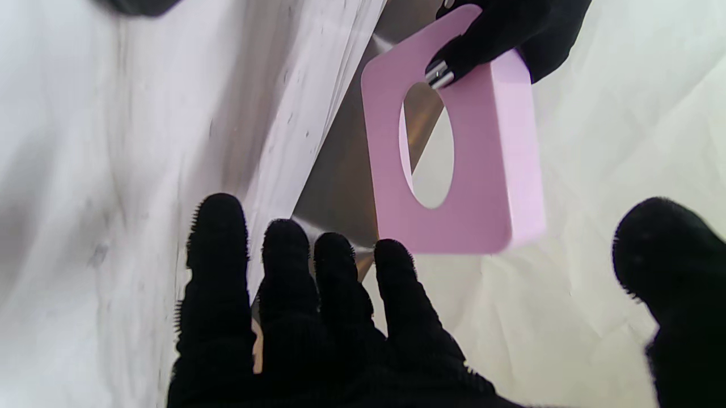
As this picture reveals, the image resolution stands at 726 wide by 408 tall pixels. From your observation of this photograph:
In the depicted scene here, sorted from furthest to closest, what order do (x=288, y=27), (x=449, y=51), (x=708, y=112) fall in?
(x=708, y=112)
(x=288, y=27)
(x=449, y=51)

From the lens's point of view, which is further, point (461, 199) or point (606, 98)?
point (606, 98)

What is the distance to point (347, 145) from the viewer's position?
0.598 meters

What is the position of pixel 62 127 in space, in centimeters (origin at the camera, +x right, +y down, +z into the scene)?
(-14.0, -3.6, 14.2)

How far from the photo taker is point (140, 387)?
0.319 metres

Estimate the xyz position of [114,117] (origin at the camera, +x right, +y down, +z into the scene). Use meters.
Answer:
(-0.133, -0.047, 0.165)

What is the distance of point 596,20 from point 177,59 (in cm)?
75.7

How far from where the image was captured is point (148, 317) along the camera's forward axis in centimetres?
27.7

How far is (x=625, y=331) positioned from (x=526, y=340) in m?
0.194

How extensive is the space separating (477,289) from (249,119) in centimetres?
47.1

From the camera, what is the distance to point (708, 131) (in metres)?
0.583

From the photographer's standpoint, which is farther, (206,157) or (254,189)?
(254,189)

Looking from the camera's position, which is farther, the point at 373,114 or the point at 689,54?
the point at 689,54

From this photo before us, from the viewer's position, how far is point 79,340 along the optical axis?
0.208m

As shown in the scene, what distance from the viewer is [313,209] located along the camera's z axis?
1.940ft

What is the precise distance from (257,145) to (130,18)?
0.196 metres

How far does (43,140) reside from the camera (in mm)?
137

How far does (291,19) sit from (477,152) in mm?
231

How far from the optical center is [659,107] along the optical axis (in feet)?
1.932

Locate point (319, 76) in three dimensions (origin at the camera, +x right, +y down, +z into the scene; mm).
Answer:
(-61, -188, 451)

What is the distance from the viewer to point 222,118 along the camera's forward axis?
0.259 metres

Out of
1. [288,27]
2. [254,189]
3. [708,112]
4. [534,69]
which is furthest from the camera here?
[708,112]

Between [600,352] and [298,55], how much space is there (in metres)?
0.700
